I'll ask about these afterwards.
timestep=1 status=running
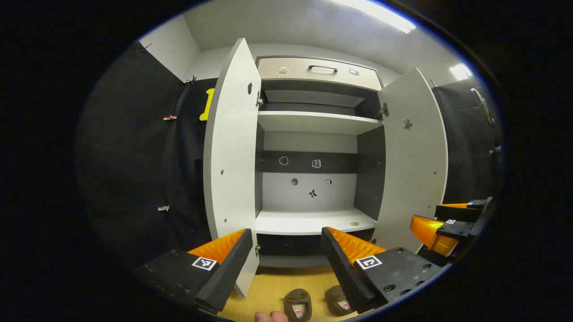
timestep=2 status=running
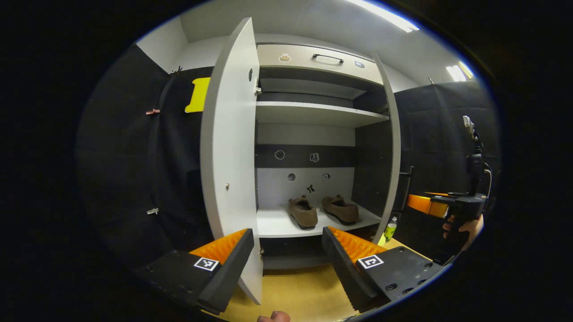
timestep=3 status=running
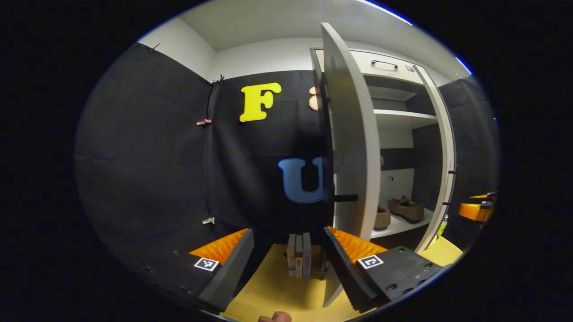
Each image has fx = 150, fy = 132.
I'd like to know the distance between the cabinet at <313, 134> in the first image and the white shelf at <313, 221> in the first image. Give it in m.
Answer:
0.487 m
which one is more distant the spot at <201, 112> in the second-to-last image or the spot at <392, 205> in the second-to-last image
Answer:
That would be the spot at <201, 112> in the second-to-last image.
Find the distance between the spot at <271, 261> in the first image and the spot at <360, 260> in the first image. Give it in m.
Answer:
About 0.560 m apart.
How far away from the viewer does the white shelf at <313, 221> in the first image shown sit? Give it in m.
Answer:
Its depth is about 0.527 m.
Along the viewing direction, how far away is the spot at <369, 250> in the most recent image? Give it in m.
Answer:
0.080 m from the camera.
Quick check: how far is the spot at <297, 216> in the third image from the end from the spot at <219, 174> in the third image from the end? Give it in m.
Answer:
Roughly 0.476 m in a straight line.
